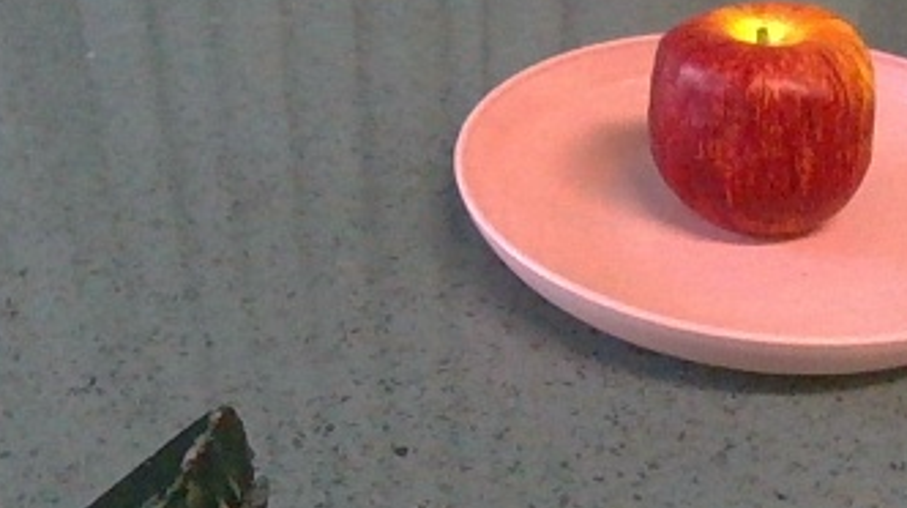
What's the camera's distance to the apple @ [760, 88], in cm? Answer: 31 cm
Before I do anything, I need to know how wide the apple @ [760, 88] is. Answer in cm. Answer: 7 cm
